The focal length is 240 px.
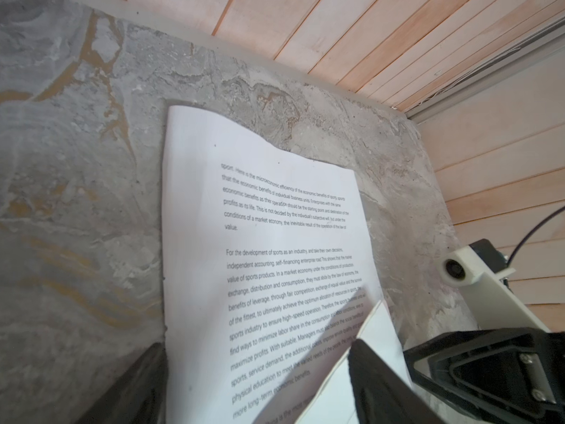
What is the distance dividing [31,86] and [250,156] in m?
0.11

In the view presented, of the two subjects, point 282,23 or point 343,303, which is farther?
point 282,23

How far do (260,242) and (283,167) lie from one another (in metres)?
0.06

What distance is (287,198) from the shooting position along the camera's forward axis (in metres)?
0.18

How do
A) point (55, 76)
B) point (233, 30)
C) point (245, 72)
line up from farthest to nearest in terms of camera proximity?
point (233, 30)
point (245, 72)
point (55, 76)

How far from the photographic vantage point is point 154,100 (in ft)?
0.40

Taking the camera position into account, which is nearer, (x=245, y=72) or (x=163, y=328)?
(x=163, y=328)

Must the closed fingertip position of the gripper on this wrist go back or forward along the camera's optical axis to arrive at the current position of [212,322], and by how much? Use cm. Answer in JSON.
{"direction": "forward", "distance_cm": 2.1}

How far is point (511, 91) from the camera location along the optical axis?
20.82 inches

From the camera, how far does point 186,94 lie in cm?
13.8

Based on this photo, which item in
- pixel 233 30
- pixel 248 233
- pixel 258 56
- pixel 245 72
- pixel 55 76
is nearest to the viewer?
pixel 55 76

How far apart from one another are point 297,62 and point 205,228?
240 mm

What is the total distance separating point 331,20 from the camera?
24.7 centimetres

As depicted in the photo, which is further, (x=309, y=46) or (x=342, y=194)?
(x=309, y=46)

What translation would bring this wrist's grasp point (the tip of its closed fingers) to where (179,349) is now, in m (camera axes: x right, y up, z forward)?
(-0.034, -0.004, 0.007)

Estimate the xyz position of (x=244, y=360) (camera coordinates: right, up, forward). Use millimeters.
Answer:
(-20, -72, 120)

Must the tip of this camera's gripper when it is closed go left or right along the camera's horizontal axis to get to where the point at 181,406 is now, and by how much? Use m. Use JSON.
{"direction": "left", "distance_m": 0.031}

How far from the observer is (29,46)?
8.8cm

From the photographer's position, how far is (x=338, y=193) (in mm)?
237

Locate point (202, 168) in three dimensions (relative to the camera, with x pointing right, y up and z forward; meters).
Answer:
(-0.046, 0.023, 0.132)

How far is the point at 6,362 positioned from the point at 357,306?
0.21 meters

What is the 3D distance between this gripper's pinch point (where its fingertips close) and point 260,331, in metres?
0.04

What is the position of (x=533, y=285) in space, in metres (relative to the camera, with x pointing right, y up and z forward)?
(0.517, -0.143, 0.550)

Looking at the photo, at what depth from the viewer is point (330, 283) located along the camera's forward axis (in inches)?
7.45

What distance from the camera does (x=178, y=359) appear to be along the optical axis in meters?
0.10

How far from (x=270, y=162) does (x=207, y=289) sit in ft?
0.32

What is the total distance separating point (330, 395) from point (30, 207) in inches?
6.79
